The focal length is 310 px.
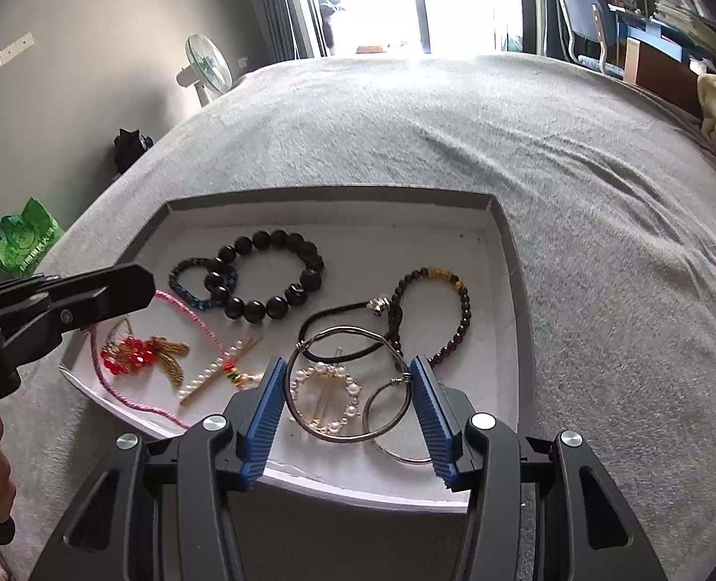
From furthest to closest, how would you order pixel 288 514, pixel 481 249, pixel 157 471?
pixel 481 249, pixel 288 514, pixel 157 471

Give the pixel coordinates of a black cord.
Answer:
[340,332]

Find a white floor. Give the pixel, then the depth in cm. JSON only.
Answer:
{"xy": [590, 271], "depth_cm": 17.9}

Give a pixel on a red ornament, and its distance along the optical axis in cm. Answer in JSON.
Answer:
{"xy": [135, 356], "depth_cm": 17.7}

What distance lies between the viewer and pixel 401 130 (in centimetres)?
34.0

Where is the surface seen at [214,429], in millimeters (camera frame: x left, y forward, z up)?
(39, 71, -38)

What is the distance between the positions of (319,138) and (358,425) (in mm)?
335

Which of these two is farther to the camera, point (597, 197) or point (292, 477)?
point (597, 197)

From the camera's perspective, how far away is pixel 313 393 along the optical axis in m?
0.16

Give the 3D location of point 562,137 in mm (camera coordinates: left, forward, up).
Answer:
(-273, 300, 200)

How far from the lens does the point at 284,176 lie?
0.998 ft

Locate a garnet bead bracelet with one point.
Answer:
(455, 307)

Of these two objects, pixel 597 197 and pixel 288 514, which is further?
pixel 597 197

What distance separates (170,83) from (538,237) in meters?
1.91

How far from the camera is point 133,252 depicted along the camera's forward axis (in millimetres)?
220

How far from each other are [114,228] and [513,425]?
1.534 ft

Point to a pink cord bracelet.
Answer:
(184, 308)

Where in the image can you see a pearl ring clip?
(323, 397)

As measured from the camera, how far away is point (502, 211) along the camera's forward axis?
18.0 centimetres

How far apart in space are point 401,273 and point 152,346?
0.18 meters

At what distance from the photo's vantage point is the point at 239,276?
22.1 cm

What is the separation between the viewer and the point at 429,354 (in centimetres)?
16.7

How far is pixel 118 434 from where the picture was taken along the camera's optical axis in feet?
0.48
